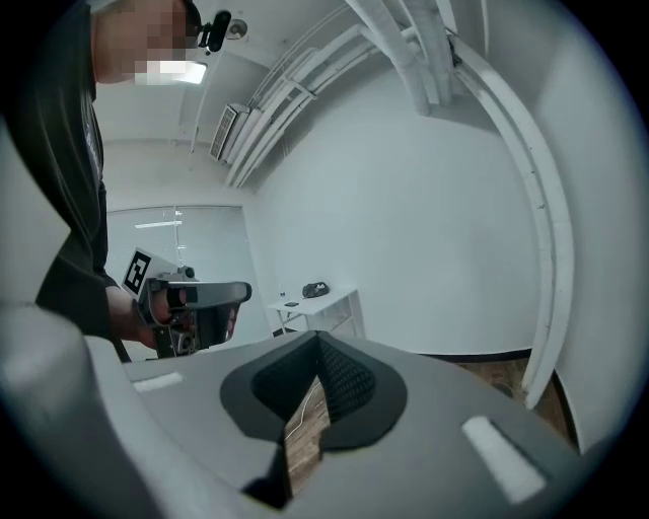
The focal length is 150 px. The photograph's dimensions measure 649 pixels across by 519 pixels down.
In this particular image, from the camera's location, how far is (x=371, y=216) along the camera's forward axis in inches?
52.60

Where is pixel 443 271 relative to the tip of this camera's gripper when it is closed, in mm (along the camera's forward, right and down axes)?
(878, 933, 55)

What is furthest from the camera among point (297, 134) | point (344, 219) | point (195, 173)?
point (195, 173)

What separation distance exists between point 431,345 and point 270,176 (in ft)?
10.374

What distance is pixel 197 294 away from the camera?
15.7cm

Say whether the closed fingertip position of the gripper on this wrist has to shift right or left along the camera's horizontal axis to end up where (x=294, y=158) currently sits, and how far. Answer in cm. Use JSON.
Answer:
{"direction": "left", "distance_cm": 38.0}

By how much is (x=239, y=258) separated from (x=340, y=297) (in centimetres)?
200.5

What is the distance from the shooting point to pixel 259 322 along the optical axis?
2.561 meters

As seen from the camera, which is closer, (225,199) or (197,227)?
(197,227)

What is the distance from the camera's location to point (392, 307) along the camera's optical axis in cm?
130.3

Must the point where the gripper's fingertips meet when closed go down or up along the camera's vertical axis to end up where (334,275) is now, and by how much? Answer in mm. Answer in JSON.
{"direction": "down", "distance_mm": 156}

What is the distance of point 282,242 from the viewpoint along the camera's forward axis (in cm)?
234.4

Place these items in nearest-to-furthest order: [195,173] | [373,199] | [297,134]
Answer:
[373,199] → [297,134] → [195,173]

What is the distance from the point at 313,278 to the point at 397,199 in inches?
52.42

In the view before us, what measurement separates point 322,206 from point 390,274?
1038 mm

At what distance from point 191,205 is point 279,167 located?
1.596 meters

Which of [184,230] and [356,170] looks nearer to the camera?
[356,170]

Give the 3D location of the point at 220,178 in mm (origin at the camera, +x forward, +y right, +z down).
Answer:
(2377, -1894, -1461)

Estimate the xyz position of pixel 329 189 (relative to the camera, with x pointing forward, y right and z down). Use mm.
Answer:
(1613, 79, -753)

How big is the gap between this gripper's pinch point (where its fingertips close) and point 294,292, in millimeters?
2307

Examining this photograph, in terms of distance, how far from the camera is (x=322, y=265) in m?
1.829

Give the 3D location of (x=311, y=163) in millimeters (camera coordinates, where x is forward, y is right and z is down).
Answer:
(1736, -126, -1164)

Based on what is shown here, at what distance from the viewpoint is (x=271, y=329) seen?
106.03 inches

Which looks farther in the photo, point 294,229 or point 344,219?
point 294,229

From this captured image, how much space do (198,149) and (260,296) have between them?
10.048ft

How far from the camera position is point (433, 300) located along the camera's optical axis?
105.3 centimetres

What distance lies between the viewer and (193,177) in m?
2.024
